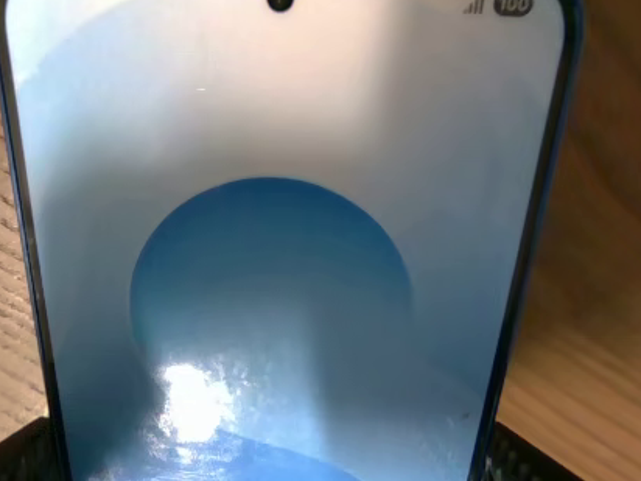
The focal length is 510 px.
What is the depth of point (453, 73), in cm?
6.4
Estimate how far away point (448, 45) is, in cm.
6.3
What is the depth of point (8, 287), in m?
0.10
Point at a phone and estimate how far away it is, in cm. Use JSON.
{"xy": [280, 143], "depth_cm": 6.8}
